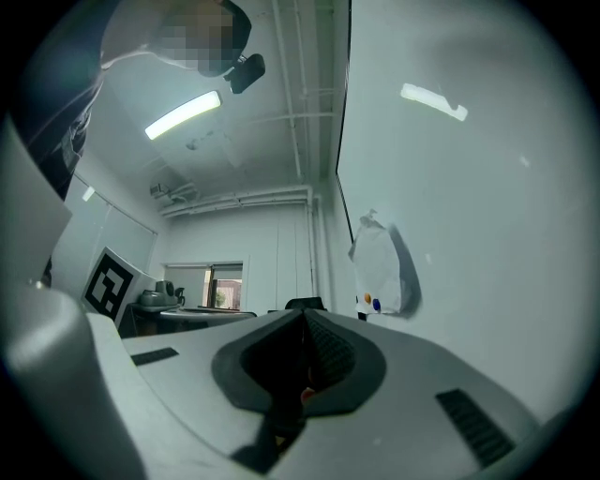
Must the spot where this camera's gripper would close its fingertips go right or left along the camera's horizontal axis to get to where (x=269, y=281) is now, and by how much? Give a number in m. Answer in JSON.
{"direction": "left", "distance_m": 0.507}

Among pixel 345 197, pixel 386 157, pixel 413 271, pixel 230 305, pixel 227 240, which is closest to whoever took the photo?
pixel 413 271

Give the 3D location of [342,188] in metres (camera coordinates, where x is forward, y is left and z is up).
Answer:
(0.582, -0.172, 0.213)

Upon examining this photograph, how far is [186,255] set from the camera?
2420 mm

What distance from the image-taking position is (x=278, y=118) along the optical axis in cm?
138.0

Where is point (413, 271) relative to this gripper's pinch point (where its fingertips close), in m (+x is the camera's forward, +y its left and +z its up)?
(0.076, -0.178, 0.001)

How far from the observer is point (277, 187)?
225.2cm

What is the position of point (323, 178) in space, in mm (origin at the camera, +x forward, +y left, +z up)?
(2866, -447, 1270)

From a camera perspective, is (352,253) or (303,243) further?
(303,243)

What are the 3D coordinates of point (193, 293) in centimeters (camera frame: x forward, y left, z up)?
(225.8, 213.8, -109.4)

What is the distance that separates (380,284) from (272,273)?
2.019m

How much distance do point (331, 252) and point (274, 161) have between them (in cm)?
201.3

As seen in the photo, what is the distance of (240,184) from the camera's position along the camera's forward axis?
2.832 meters

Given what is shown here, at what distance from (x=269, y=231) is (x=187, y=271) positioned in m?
2.008

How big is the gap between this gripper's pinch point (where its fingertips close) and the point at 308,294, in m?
2.015

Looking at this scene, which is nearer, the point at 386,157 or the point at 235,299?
the point at 386,157

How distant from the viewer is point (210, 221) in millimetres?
2649

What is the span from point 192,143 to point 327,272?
8.552 feet

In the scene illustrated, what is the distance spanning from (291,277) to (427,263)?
2049 millimetres

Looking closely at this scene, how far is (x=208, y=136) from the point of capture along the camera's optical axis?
56.97 inches

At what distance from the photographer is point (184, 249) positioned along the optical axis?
2475 millimetres

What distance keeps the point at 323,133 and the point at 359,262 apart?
7.910 feet

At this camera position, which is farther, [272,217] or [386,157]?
[272,217]

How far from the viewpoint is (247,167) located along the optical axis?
256.9 centimetres

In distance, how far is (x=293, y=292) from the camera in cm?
200.3

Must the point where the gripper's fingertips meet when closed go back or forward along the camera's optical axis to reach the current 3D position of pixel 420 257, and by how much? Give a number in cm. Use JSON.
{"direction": "forward", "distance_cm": 6.1}

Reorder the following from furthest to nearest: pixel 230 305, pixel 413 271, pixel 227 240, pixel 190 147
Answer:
1. pixel 227 240
2. pixel 230 305
3. pixel 190 147
4. pixel 413 271
